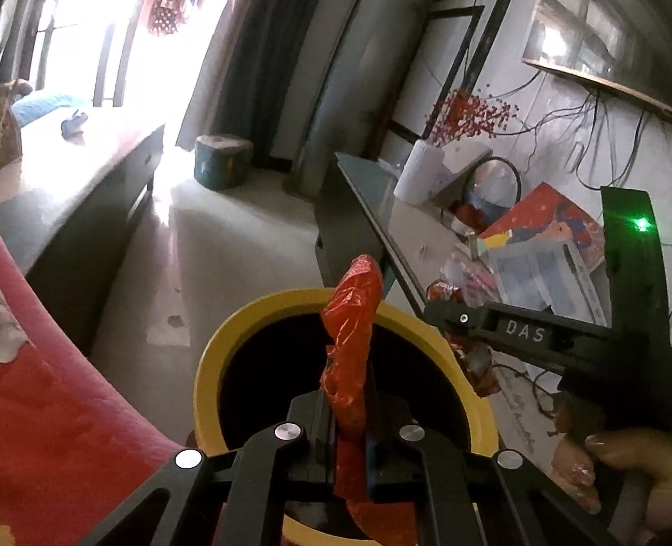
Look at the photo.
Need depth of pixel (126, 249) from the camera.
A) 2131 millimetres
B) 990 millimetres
B
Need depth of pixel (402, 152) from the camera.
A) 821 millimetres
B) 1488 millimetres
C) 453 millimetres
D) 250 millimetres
B
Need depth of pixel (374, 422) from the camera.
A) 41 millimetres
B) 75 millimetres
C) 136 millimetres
B
